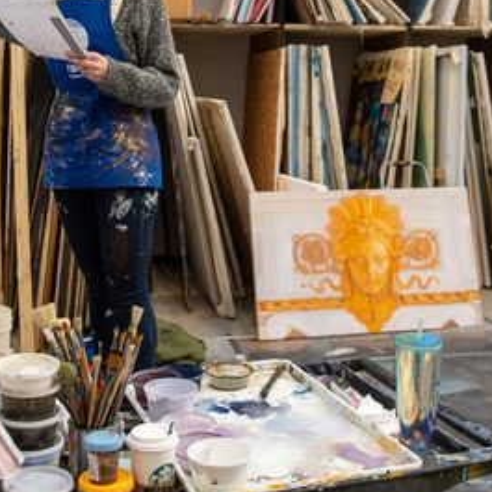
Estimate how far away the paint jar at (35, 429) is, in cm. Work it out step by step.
Edges: (1, 423), (62, 416)
Real size across the view ≈ 9.3 cm
Size in pixels = √((62 − 1)² + (423 − 416)²) = 61 px
Focal length ≈ 810 px
Distance from the camera = focal length × real size / size in pixels = 810 × 9.3 / 61 = 123.5 cm
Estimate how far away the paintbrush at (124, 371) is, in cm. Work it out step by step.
Edges: (135, 332), (111, 423)
Real size across the view ≈ 15.8 cm
Size in pixels = √((135 − 111)² + (423 − 332)²) = 94 px
Distance from the camera = focal length × real size / size in pixels = 810 × 15.8 / 94 = 136.1 cm
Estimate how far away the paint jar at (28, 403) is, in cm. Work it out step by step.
Edges: (0, 407), (56, 403)
Real size across the view ≈ 8.7 cm
Size in pixels = √((56 − 0)² + (407 − 403)²) = 56 px
Distance from the camera = focal length × real size / size in pixels = 810 × 8.7 / 56 = 125.8 cm
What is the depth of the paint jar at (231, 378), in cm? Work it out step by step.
Edges: (204, 374), (253, 372)
Real size across the view ≈ 9.4 cm
Size in pixels = √((253 − 204)² + (374 − 372)²) = 49 px
Distance from the camera = focal length × real size / size in pixels = 810 × 9.4 / 49 = 155.4 cm
